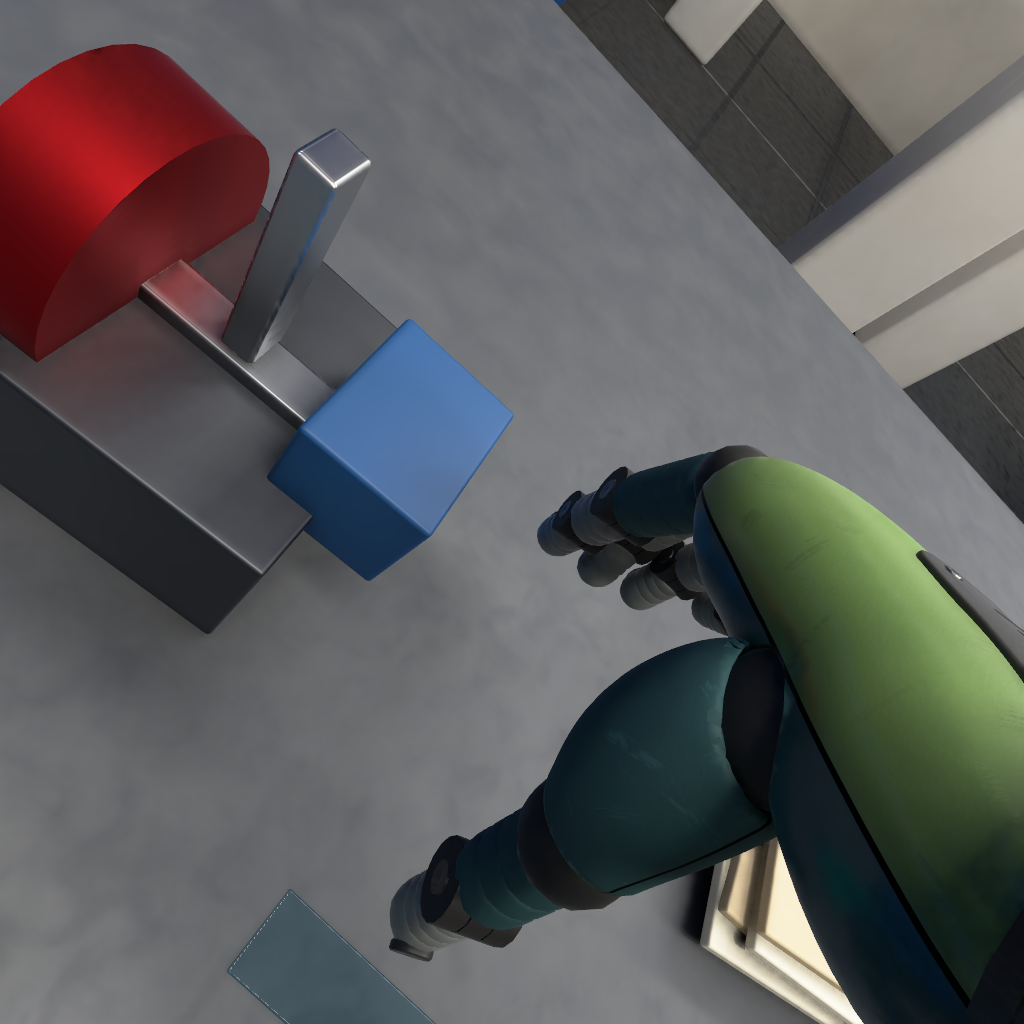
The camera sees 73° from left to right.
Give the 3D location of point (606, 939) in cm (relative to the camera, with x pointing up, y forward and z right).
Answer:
(-21.9, 35.3, 4.8)

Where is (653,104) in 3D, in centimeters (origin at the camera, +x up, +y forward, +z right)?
(151.9, 257.3, 52.7)

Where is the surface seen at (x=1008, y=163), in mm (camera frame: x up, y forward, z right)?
(739, 1464, 1053)

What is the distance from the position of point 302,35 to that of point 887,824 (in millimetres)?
573

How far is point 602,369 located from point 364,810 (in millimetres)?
349

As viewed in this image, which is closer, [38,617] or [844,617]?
[844,617]

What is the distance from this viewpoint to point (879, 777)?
7.2 cm

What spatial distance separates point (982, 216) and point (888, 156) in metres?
3.063

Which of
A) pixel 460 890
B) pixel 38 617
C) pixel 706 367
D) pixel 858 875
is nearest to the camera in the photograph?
pixel 858 875

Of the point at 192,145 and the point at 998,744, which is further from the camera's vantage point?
the point at 192,145

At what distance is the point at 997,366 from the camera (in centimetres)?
369.4

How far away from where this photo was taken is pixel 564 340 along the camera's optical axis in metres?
0.511

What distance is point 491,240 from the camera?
50.7 centimetres

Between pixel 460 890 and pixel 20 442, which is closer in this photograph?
pixel 460 890

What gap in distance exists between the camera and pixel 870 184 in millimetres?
1735

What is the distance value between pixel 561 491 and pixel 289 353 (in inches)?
8.95

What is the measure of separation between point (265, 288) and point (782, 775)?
7.92 inches

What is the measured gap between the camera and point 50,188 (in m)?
0.188

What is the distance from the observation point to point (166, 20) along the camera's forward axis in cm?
41.6

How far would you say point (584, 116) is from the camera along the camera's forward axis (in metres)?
0.648

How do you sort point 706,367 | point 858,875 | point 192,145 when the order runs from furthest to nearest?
1. point 706,367
2. point 192,145
3. point 858,875

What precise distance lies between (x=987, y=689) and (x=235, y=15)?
55.7cm

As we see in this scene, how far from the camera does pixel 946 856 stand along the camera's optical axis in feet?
0.212
